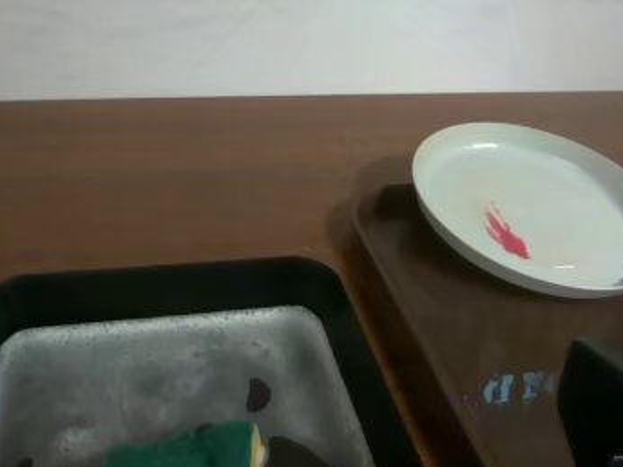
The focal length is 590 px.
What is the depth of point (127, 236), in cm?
40.1
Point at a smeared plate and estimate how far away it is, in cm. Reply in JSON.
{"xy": [536, 205], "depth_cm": 45.6}
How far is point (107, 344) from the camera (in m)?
0.309
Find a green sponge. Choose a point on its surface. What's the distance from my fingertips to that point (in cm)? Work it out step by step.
Where the fingertips would meet: at (270, 376), depth ≈ 9.5 cm
Green sponge: at (207, 462), depth ≈ 23.0 cm
Forward = object depth − fingertip depth = 23.0 − 9.5 = 13.5 cm
Right of the fingertips ≈ -2.6 cm
Down from the fingertips ≈ 8.2 cm
Straight-line distance = √(forward² + right² + down²) = √(13.5² + (-2.6)² + 8.2²) = 16.0 cm
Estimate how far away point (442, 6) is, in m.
0.632
